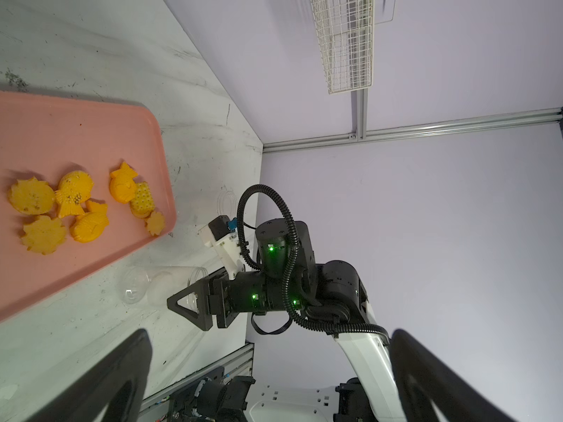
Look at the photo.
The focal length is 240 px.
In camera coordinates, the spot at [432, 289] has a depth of 74 cm.
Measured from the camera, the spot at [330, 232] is 88 cm away.
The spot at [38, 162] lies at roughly 28 cm from the camera.
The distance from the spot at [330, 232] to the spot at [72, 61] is 78 cm.
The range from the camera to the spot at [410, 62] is 61 cm.
